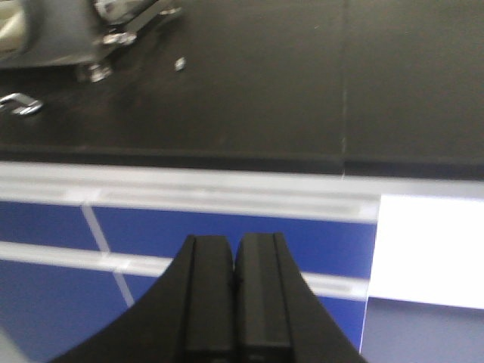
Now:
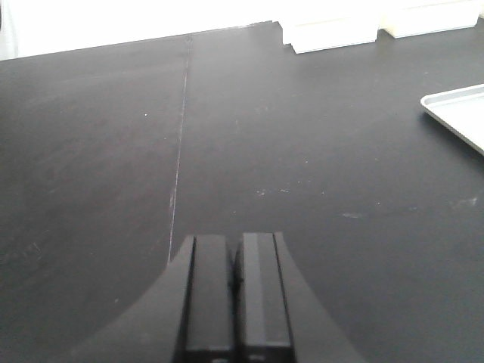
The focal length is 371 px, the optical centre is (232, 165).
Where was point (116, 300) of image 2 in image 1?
[317, 99]
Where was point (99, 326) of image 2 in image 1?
[309, 107]
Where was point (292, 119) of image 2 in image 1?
[435, 32]
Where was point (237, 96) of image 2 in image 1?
[390, 19]
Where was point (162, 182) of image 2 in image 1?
[335, 58]
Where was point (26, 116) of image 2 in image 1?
[228, 25]
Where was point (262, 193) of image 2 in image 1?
[410, 66]
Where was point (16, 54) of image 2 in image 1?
out of view
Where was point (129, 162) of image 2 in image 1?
[310, 49]
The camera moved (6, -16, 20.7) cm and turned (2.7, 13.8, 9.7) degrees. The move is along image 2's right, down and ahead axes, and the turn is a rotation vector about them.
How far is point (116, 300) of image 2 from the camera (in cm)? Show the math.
In image 1: (317, 99)
Lens distortion: small
With the camera's turn undone = (317, 99) rotated by (-2.7, -13.8, -9.7) degrees = (216, 113)
Disparity in y = 113 − 300 = -187 px
Pixels from centre = 113 − 165 = -52 px
Depth = (focal length × move down − pixels from centre × move ahead) ÷ disparity = (371 × (-16) − (-52) × 20.7) ÷ (-187) = (-5936 − (-1076.4)) ÷ (-187) = -4859.6 ÷ (-187) = 26.0 cm
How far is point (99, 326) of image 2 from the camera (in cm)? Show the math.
In image 1: (309, 107)
Lens distortion: small
With the camera's turn undone = (309, 107) rotated by (-2.7, -13.8, -9.7) degrees = (210, 121)
Disparity in y = 121 − 326 = -205 px
Pixels from centre = 121 − 165 = -44 px
Depth = (focal length × move down − pixels from centre × move ahead) ÷ disparity = (371 × (-16) − (-44) × 20.7) ÷ (-205) = (-5936 − (-910.8)) ÷ (-205) = -5025.2 ÷ (-205) = 24.5 cm
